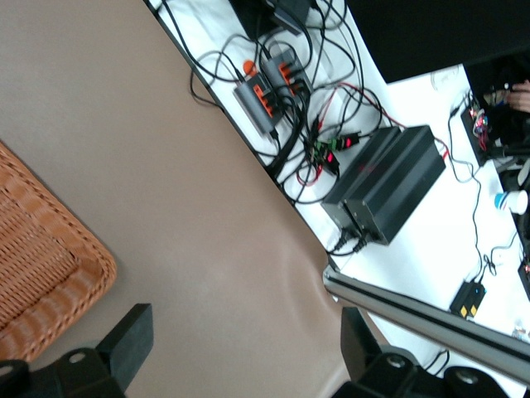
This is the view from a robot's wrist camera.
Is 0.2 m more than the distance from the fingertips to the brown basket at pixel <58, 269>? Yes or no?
No.
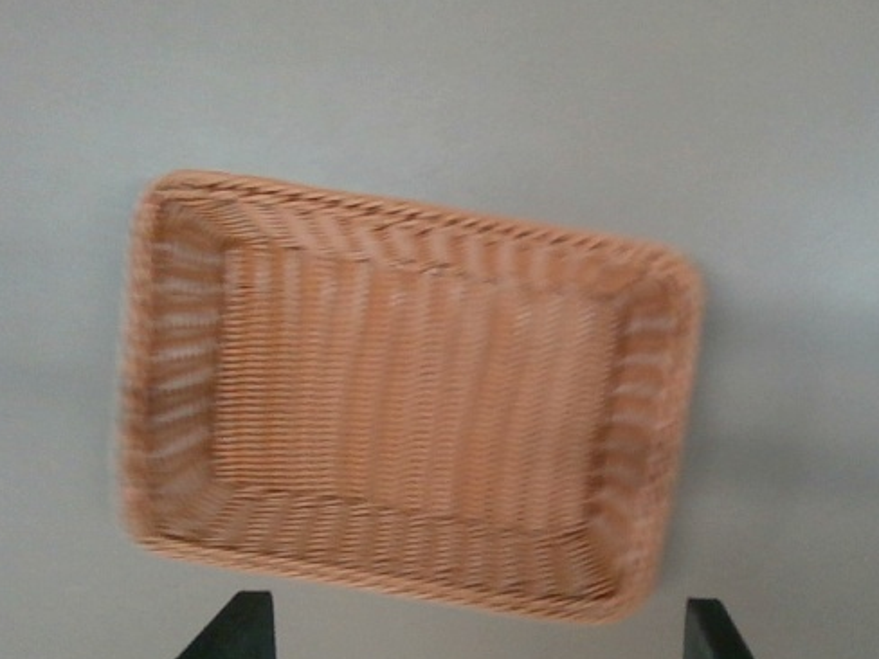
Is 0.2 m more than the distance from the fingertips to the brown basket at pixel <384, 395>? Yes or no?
No.
